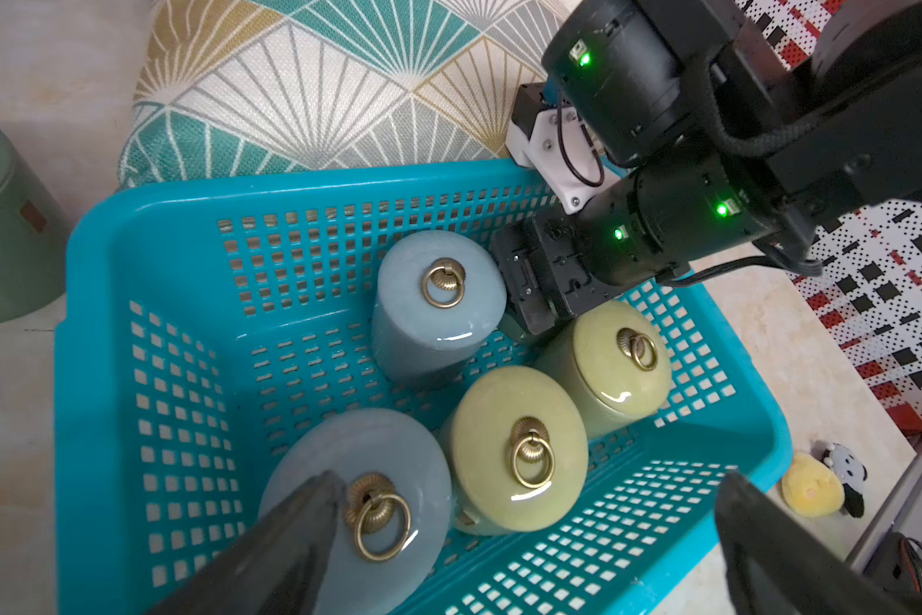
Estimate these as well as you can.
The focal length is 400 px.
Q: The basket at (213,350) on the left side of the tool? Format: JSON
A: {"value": true}
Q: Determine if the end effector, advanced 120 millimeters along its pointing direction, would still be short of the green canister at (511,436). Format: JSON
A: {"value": false}
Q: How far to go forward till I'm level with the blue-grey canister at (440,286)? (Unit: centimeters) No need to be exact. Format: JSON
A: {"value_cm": 14}
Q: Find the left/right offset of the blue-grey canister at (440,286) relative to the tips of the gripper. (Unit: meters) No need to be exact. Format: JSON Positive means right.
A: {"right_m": -0.05}
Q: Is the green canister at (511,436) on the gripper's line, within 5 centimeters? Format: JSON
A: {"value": false}
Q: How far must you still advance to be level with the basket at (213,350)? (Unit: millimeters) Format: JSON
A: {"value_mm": 135}
